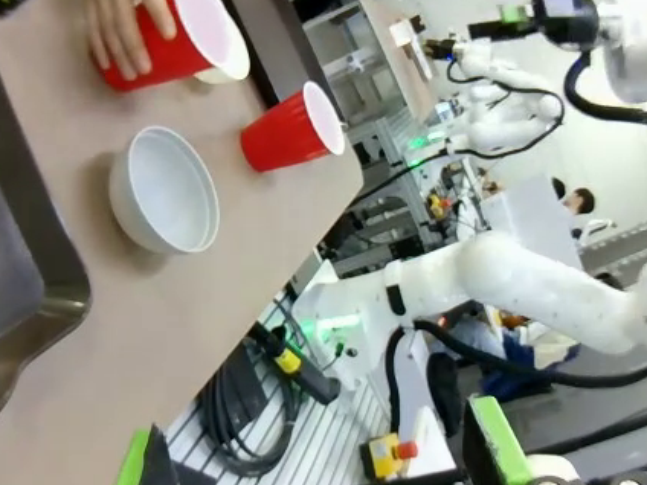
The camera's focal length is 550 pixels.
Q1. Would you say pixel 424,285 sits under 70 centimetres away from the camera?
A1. no

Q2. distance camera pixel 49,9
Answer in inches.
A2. I'd estimate 16.6 inches.

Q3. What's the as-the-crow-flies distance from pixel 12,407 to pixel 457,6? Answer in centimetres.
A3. Best guess: 424.7 centimetres.

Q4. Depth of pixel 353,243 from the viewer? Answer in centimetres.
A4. Approximately 279.7 centimetres.

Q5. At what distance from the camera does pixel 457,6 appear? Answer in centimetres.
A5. Roughly 389.1 centimetres from the viewpoint.

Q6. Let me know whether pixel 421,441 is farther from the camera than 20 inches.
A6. yes

